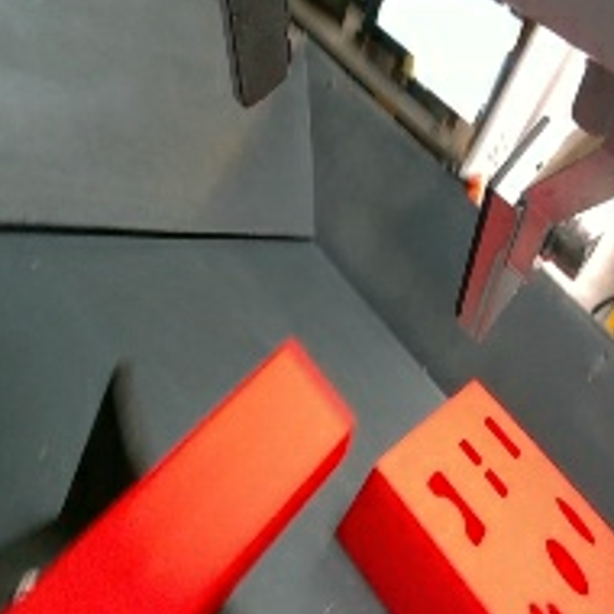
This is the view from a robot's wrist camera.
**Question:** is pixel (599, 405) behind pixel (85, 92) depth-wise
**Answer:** Yes

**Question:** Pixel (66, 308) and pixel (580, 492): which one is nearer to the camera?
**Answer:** Pixel (66, 308)

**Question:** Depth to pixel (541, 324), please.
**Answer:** Around 522 millimeters

